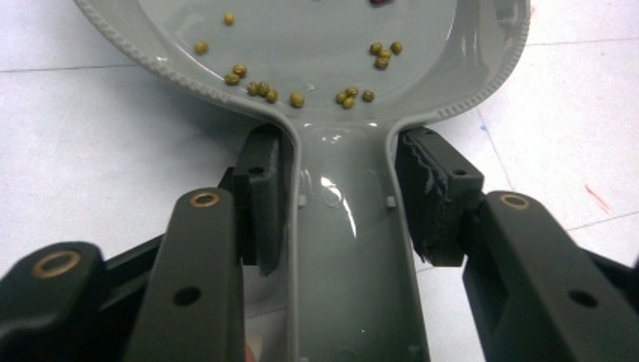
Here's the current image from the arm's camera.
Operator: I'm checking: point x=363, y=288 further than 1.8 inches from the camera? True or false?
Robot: true
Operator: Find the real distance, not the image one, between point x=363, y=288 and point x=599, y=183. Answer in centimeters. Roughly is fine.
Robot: 13
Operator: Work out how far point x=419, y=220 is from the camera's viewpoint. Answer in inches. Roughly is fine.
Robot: 3
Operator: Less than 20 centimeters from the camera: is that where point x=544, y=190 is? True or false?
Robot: true
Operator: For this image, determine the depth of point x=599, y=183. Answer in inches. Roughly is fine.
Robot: 6
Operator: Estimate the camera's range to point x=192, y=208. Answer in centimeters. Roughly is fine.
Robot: 6
